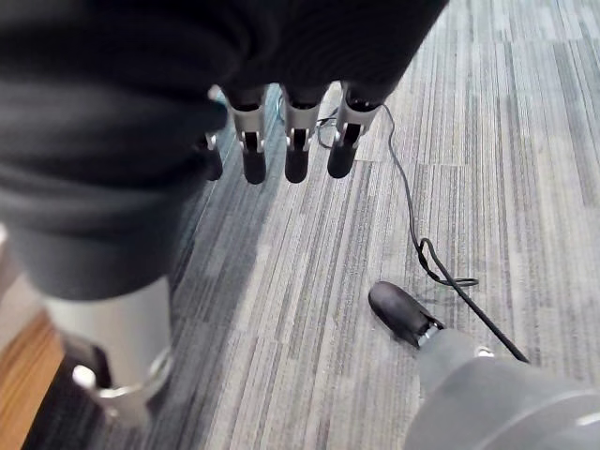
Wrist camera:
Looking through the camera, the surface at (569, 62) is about 74.8 cm away.
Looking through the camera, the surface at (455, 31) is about 87.3 cm away.
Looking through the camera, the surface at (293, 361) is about 57.5 cm away.
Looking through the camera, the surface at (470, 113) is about 74.0 cm away.
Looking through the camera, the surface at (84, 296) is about 6.8 cm away.
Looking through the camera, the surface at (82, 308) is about 7.0 cm away.
